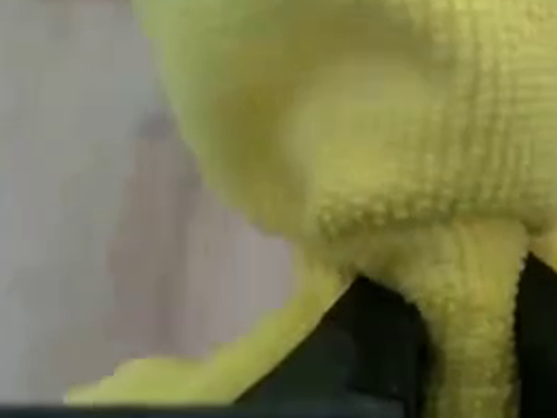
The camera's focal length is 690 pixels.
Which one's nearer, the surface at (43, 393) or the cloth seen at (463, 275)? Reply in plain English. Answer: Of the cloth seen at (463, 275) and the surface at (43, 393), the one nearer the lens is the cloth seen at (463, 275).
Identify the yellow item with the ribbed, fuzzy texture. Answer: It is a cloth, which looks like a microfibre or terry towel.
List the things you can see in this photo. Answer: A yellow textured cloth, some black gripper-like parts and a blurry pale surface are in view.
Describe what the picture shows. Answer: A close-up shows a yellow ribbed cloth bunched up and draped around black parts at the bottom edge, with a blurry greyish-pink surface behind it.
